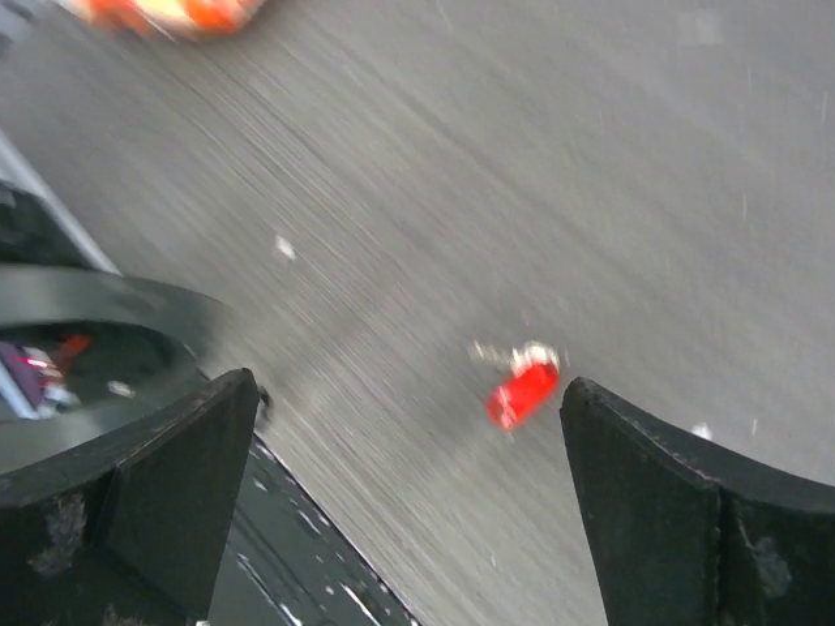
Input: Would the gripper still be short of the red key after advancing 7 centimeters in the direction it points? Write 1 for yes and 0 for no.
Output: 1
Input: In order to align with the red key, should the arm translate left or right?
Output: Right.
